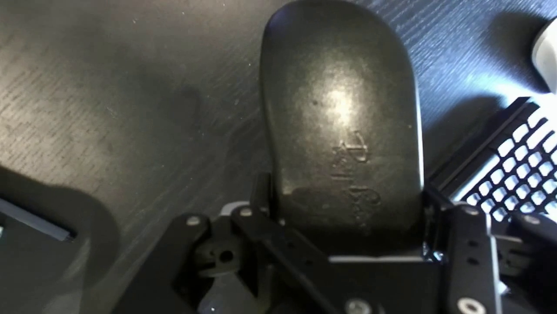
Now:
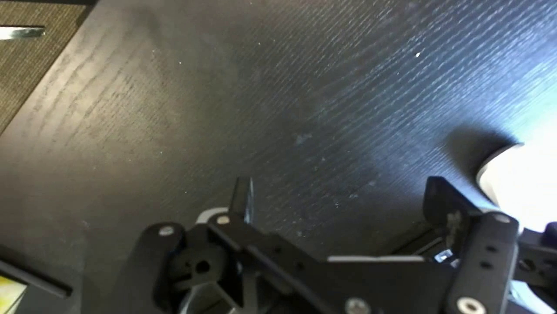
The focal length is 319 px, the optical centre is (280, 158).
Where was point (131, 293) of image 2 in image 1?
on the gripper
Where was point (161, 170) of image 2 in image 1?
[222, 30]
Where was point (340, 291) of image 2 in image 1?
on the gripper
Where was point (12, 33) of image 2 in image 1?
out of view
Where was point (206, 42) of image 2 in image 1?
out of view
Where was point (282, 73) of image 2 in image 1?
out of view
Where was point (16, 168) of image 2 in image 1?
[17, 15]
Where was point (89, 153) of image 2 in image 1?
out of view
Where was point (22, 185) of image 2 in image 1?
[22, 44]
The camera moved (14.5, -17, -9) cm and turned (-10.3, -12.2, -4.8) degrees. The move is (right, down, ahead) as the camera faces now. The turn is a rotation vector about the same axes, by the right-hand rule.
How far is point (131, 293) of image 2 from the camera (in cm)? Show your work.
Same point in image 1: it moves with the camera, so can't triangulate
Estimated depth ≈ 8.1 cm
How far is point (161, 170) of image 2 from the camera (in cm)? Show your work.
Same point in image 1: (222, 30)
Lens distortion: small
With the camera's turn undone = (222, 30) rotated by (10.3, 12.2, 4.8) degrees = (303, -42)
Shift in y = -42 − 170 = -212 px
Pixels from centre = -42 − 158 = -200 px
Depth = (focal length × move down − pixels from centre × move ahead) ÷ shift = (319 × (-17) − (-200) × (-9)) ÷ (-212) = (-5423 − 1800) ÷ (-212) = -7223 ÷ (-212) = 34.1 cm
